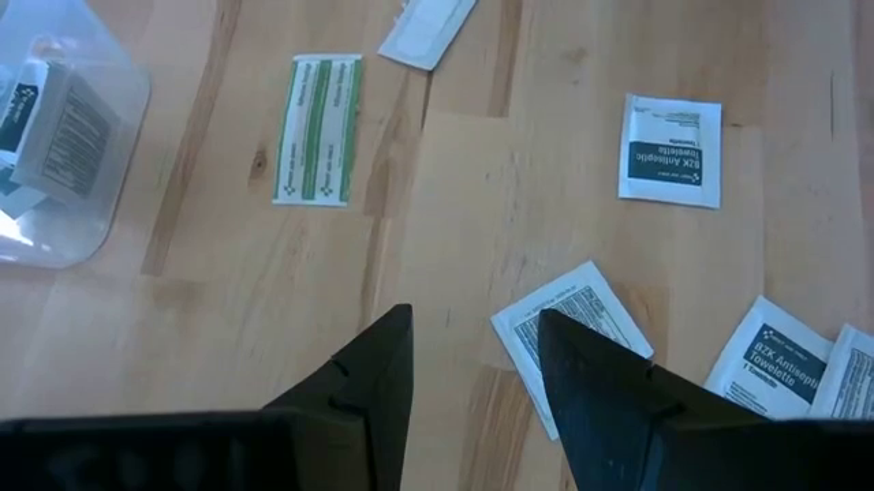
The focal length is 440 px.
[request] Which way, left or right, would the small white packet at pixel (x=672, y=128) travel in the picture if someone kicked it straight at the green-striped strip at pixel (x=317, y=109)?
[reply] Left.
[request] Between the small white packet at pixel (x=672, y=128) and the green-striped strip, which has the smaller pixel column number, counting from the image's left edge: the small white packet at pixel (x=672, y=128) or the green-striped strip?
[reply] The green-striped strip.
